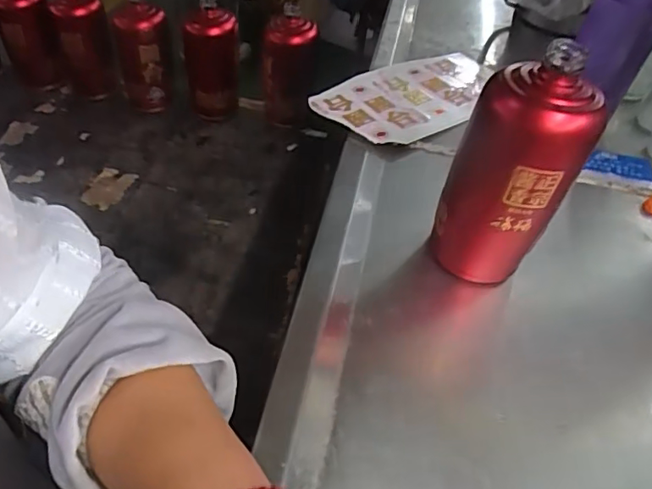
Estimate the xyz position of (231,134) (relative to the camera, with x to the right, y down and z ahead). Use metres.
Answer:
(-0.154, -0.179, 0.861)

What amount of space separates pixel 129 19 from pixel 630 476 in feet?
2.65

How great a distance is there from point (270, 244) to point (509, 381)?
14.84 inches

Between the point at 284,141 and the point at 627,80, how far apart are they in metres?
0.46

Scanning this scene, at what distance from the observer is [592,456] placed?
0.37m

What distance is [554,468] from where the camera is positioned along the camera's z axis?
35.9 centimetres

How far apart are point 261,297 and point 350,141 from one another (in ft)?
0.70

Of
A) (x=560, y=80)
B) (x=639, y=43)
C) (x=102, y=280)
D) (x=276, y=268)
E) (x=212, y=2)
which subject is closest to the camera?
(x=102, y=280)

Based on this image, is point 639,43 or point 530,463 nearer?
point 530,463

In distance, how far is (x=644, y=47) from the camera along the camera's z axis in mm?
562

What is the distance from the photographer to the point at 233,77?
802 mm

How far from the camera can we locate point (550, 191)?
0.38 meters

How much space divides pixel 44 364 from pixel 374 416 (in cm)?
20.6

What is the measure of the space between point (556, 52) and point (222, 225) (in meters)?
0.47

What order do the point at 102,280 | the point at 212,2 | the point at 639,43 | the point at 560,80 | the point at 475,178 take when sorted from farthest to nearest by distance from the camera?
1. the point at 212,2
2. the point at 639,43
3. the point at 475,178
4. the point at 560,80
5. the point at 102,280

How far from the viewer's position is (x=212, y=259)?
26.59 inches

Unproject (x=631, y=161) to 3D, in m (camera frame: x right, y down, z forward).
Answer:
(0.331, -0.091, 0.610)

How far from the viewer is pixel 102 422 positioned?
0.27m

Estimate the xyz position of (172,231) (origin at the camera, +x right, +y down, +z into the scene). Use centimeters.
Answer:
(-20.3, -1.7, 70.0)

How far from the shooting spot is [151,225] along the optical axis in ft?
2.32

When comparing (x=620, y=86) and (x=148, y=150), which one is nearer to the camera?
(x=620, y=86)

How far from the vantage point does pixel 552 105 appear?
1.171 feet

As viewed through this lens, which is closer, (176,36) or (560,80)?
(560,80)
